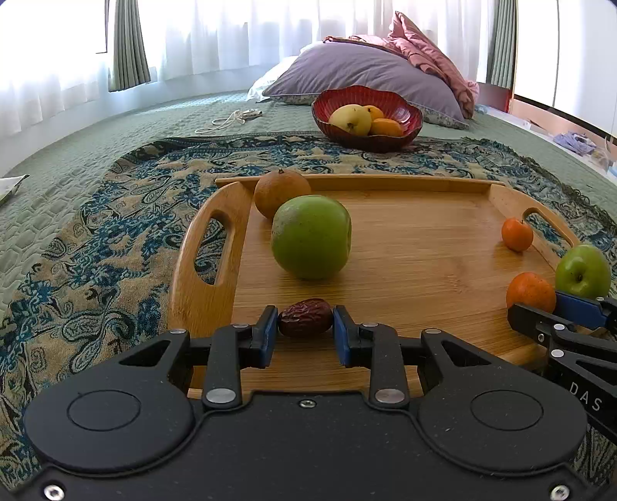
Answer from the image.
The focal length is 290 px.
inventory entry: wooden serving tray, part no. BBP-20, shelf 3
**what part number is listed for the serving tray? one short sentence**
the part number listed is BBP-20.

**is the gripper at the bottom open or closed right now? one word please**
closed

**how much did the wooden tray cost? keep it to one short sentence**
i can't tell the tray's price from a photo.

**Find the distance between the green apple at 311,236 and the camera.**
17.5 centimeters

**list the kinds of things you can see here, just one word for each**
tray, fruit, bowl, cloth, pillow, curtains, gripper

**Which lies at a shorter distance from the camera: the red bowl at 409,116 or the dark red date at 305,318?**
the dark red date

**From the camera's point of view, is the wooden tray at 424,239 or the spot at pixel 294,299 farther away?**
the wooden tray at 424,239

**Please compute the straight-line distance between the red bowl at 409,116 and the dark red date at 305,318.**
51.0 centimeters

